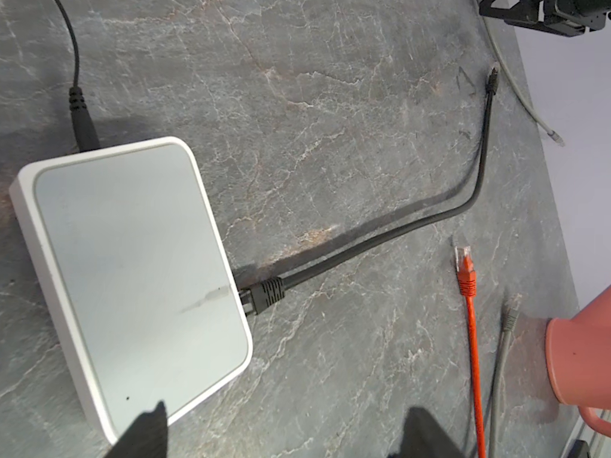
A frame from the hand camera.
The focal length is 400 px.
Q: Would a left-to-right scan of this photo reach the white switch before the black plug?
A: yes
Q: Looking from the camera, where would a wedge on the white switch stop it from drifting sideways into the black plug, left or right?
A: right
